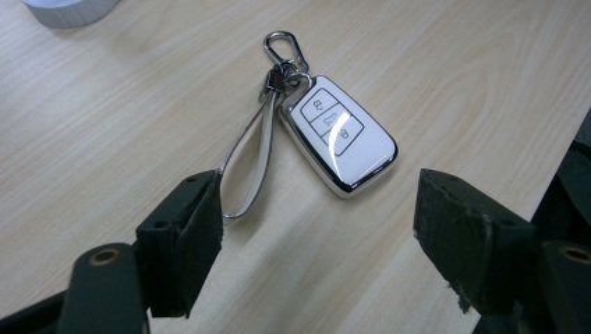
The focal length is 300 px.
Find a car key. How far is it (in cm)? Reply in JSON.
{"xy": [346, 144], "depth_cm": 15.1}
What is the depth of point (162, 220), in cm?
6.9
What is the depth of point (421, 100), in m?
0.184
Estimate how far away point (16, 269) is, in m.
0.139
